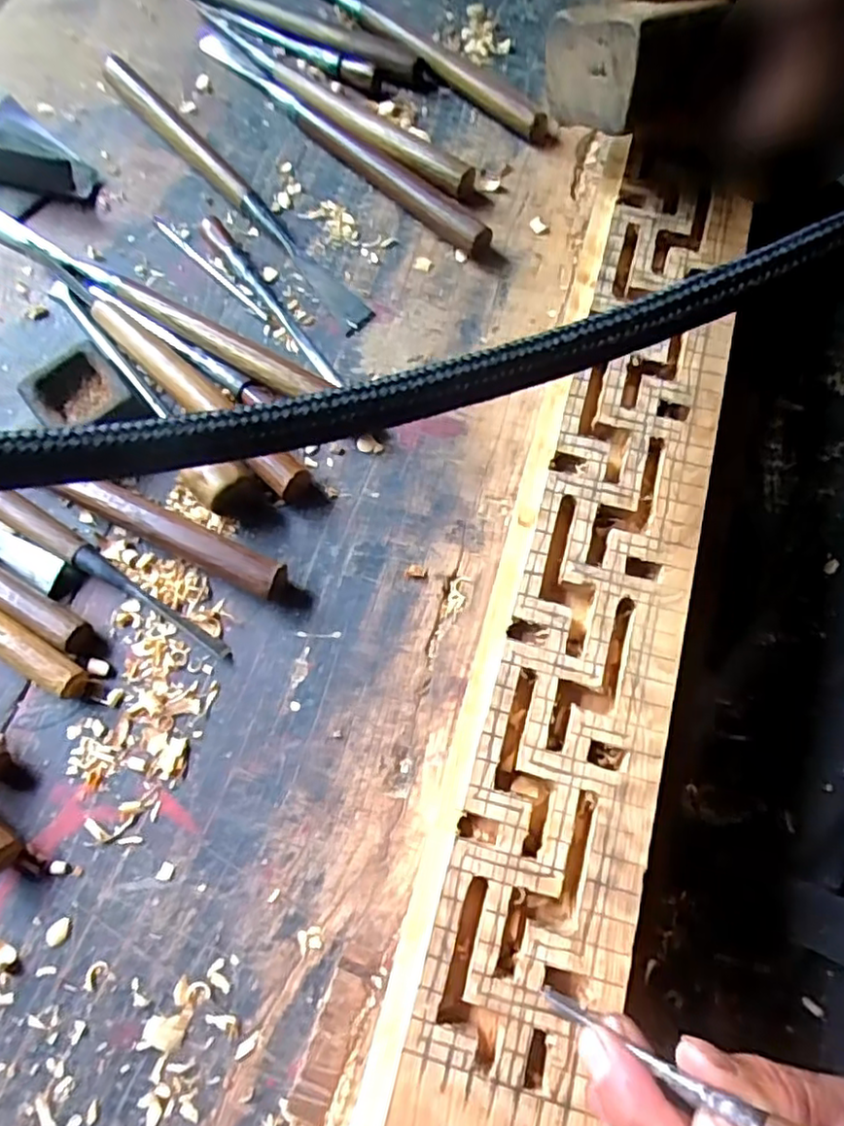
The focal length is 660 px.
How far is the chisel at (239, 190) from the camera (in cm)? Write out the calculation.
Opposite edges: (105, 60), (366, 325)
True size ≈ 21.9 cm
Apparent size = √((366 − 105)² + (325 − 60)²) = 372 px
Depth = focal length × true size ÷ apparent size = 660 × 21.9 ÷ 372 = 38.9 cm
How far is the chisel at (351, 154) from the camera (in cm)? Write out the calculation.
Opposite edges: (200, 42), (490, 249)
True size ≈ 21.4 cm
Apparent size = √((490 − 200)² + (249 − 42)²) = 356 px
Depth = focal length × true size ÷ apparent size = 660 × 21.4 ÷ 356 = 39.7 cm
